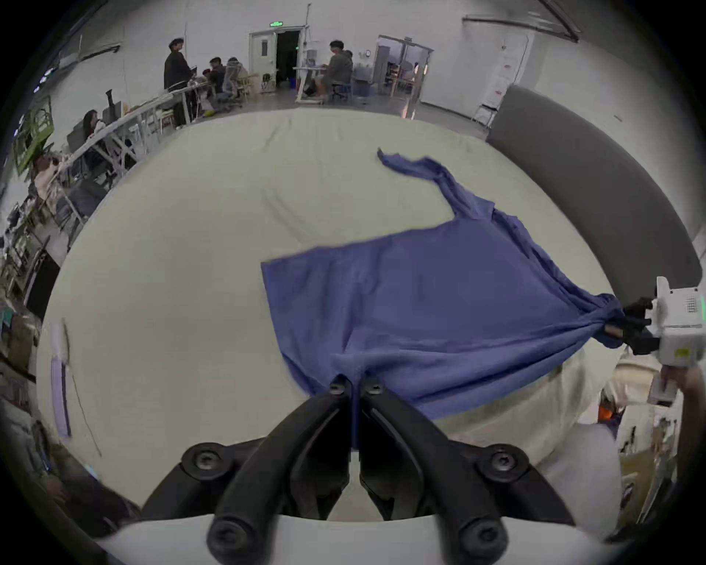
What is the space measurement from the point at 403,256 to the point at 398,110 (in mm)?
4914

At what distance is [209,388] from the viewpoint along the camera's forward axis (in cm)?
17.5

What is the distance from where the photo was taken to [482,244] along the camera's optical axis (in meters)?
0.29

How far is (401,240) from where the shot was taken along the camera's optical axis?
0.33 metres

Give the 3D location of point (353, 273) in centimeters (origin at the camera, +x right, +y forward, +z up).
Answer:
(0.1, 26.9, 1.2)

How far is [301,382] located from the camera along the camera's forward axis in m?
0.20

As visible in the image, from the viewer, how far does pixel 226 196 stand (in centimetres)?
34.7

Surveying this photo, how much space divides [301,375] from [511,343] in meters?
0.28

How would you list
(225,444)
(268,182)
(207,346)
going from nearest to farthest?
(225,444) < (207,346) < (268,182)

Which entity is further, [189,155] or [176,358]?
[189,155]

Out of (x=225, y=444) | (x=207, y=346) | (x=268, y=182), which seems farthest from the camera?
(x=268, y=182)

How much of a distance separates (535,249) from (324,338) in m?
0.51

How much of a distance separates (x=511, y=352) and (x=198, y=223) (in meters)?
0.54

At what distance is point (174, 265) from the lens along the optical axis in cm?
25.0

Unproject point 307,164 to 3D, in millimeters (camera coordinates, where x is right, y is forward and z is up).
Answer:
(-109, 438, 280)

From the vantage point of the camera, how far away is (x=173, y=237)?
0.917ft

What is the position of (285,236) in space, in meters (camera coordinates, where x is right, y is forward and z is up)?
(-0.104, 0.303, 0.071)

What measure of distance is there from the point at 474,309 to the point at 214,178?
57.3cm

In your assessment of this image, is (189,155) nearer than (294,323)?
No

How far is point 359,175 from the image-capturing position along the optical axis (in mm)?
433

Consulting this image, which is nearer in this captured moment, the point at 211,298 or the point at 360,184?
the point at 211,298

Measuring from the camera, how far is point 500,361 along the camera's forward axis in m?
0.21

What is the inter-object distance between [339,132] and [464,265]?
63.9 centimetres
